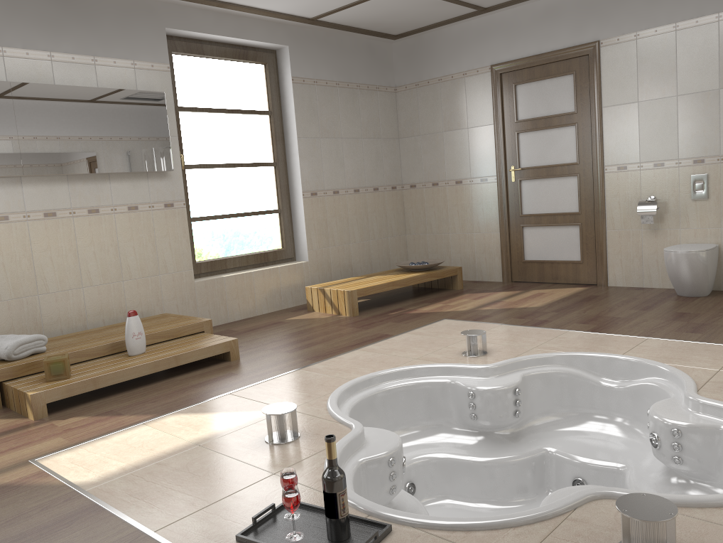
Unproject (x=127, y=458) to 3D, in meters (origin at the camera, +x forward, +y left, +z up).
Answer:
(2.60, 0.97, -0.77)

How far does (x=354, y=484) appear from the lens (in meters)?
2.39

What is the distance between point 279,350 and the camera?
425 cm

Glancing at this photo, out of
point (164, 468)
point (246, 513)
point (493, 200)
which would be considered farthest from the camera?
point (493, 200)

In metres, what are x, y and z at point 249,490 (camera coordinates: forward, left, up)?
(2.23, 0.40, -0.77)

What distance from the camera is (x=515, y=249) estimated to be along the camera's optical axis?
6249mm

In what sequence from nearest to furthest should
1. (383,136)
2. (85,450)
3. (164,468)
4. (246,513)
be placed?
(246,513) < (164,468) < (85,450) < (383,136)

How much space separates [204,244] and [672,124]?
13.1 feet

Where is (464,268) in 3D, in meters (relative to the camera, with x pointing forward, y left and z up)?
(6.68, -1.09, 0.03)

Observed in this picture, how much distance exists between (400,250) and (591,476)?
421cm

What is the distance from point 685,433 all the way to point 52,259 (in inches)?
155

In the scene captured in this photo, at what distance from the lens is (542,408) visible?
3.52m

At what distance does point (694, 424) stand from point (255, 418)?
191 centimetres

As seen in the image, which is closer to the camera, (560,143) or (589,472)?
(589,472)

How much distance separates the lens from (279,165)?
19.6ft

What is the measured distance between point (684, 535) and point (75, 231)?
4.10 meters

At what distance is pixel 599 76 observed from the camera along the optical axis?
543 centimetres

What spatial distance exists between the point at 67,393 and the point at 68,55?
8.02 feet

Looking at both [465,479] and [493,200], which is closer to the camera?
[465,479]

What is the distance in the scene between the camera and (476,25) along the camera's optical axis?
6.17m

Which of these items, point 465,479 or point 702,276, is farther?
point 702,276

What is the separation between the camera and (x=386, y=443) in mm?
2667

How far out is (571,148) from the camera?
5.73 m
